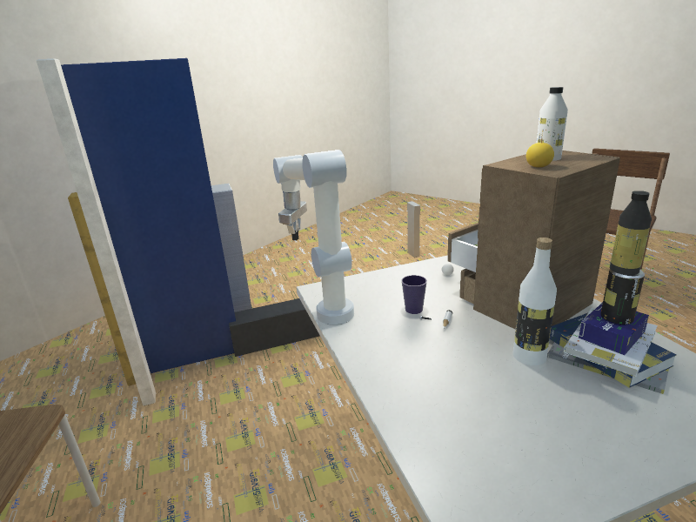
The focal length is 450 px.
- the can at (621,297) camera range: 0.970 m
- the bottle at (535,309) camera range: 0.994 m
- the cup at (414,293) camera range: 1.256 m
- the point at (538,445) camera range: 0.840 m
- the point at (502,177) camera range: 1.091 m
